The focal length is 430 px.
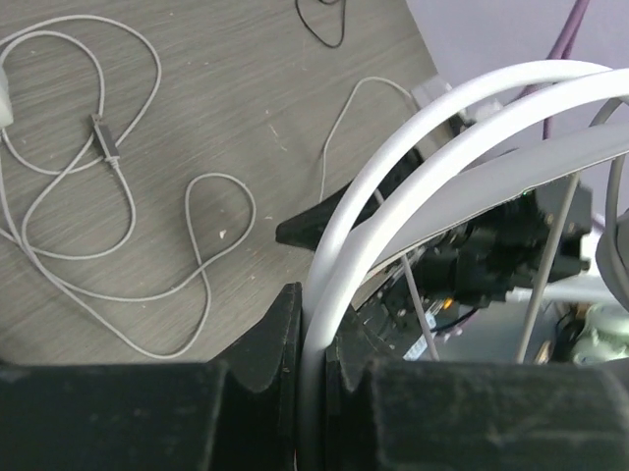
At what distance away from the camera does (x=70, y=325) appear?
0.398 metres

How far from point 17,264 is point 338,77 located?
1.538 feet

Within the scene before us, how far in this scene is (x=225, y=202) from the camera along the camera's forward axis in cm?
50.2

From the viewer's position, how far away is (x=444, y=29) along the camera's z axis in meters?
0.739

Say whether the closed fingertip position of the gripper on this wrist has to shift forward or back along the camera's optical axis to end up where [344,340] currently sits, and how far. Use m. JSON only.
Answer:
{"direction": "back", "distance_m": 0.060}

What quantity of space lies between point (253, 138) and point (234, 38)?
0.129 meters

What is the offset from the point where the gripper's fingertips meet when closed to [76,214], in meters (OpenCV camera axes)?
(-0.230, -0.039, 0.262)

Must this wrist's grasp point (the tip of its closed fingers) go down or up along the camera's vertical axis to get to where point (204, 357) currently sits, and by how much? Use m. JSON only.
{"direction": "down", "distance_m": 0.116}

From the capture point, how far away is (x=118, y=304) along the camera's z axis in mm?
423

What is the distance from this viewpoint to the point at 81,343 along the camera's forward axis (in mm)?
402

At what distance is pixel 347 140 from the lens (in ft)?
2.044

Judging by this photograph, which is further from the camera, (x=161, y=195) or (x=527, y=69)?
(x=161, y=195)

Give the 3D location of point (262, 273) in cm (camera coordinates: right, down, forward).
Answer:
(-6.3, 4.6, 52.0)

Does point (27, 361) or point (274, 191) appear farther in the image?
point (274, 191)

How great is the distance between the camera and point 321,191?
0.585m

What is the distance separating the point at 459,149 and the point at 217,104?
465 mm

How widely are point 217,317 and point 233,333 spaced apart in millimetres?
27

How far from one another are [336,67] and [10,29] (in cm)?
39.6

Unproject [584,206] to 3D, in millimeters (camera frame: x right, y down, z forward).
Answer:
(212, -23, 330)

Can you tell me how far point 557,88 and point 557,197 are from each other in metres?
0.261

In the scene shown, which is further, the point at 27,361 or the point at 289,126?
the point at 289,126

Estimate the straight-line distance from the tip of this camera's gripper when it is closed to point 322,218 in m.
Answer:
0.202

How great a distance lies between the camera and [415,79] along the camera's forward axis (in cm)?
72.7

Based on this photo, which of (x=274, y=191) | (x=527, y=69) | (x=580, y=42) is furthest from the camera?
(x=580, y=42)

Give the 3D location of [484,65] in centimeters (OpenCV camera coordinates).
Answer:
(29.3, -29.5, 72.9)

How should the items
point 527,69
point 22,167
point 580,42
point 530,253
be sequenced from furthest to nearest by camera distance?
point 580,42
point 22,167
point 530,253
point 527,69

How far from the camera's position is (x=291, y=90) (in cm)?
57.5
